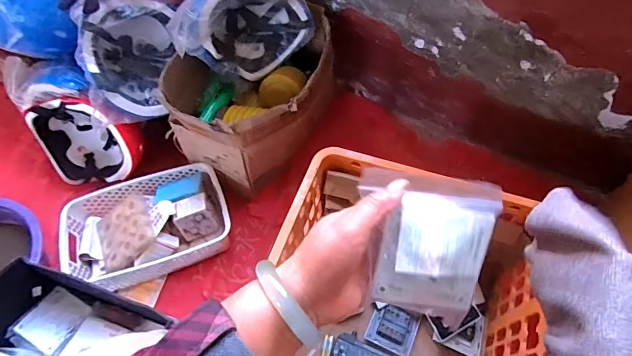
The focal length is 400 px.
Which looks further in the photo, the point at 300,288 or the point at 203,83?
the point at 203,83

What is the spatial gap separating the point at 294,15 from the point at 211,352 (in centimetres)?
70.7

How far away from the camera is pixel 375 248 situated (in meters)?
0.31

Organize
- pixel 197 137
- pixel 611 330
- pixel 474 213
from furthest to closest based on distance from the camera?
1. pixel 197 137
2. pixel 474 213
3. pixel 611 330

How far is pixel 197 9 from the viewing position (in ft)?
2.29

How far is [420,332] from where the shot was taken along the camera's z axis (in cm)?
76.1

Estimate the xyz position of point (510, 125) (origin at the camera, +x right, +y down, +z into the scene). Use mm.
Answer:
(482, -131, 935)

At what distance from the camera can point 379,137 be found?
3.250 ft

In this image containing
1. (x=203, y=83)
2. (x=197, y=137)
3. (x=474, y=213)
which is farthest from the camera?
(x=203, y=83)

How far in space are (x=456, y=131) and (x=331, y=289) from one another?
81.9 centimetres

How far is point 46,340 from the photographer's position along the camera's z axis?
774 mm

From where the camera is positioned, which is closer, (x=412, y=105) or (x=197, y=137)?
(x=197, y=137)

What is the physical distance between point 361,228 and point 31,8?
2.659 ft

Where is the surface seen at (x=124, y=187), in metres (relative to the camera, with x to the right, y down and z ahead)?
(-0.394, 0.016, 0.891)

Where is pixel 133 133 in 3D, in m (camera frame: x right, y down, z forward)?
(-0.376, -0.095, 0.880)

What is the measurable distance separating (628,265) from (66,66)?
0.96 metres

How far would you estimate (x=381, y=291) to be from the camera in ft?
1.09

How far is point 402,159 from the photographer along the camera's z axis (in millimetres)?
1013

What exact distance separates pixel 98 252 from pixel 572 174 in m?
1.06

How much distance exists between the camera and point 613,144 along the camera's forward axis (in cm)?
79.9

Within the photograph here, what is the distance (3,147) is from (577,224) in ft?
4.10

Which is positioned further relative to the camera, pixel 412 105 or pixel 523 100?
pixel 412 105

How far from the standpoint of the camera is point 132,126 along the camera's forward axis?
0.87 metres
